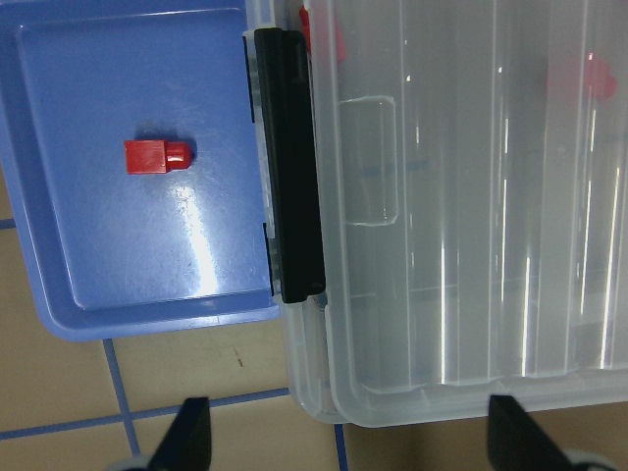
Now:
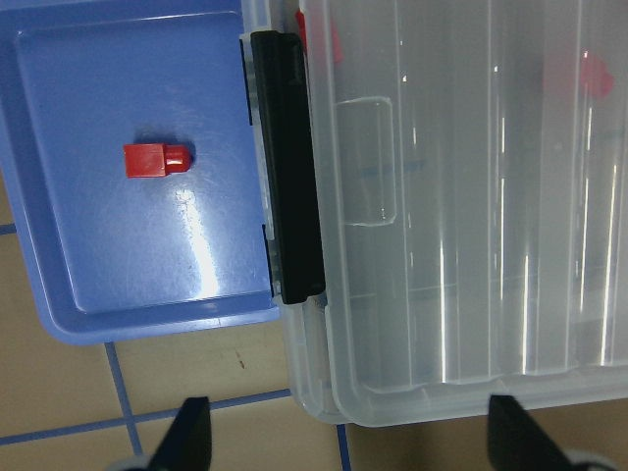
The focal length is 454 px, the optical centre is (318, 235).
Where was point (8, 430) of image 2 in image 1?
[5, 425]
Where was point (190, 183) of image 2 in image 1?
[191, 181]
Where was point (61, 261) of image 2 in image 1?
[60, 257]
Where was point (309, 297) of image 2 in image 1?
[309, 297]
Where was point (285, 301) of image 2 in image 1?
[284, 300]
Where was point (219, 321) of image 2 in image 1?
[218, 319]
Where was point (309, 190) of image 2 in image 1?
[311, 189]
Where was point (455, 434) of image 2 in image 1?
[454, 435]
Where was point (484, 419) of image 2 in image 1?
[483, 420]
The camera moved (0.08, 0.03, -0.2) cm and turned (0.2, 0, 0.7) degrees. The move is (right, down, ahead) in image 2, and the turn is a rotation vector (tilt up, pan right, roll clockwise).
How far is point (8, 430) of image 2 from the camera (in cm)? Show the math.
Same point in image 1: (5, 425)
Lens distortion: small
With the camera's turn undone = (5, 425) rotated by (-0.2, 0, -0.7) degrees = (7, 431)
Shift in x = 7 − 8 = -1 px, too small to triangulate
Depth by eye ≈ 50.7 cm
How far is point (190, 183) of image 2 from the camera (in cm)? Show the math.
Same point in image 1: (191, 181)
Lens distortion: small
With the camera's turn undone = (191, 181) rotated by (-0.2, 0, -0.7) degrees = (190, 184)
Shift in y = 184 − 183 = 1 px, too small to triangulate
Depth by eye ≈ 46.5 cm
